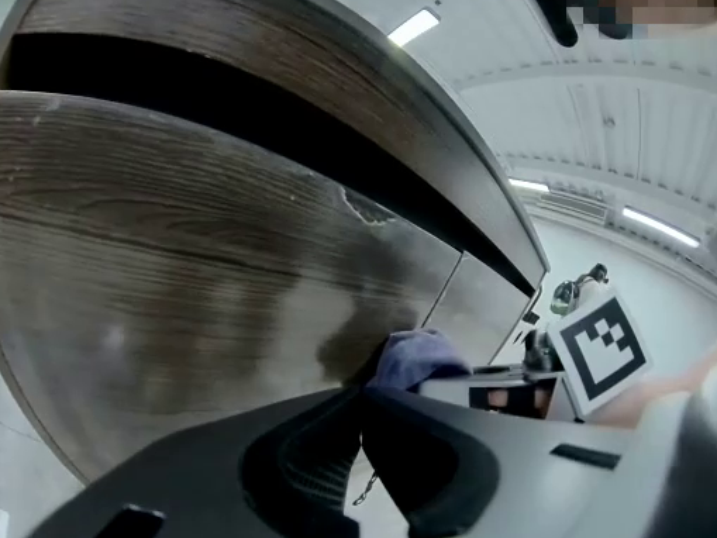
gripper opening for the blue cloth (cm)	5
depth of the blue cloth (cm)	17
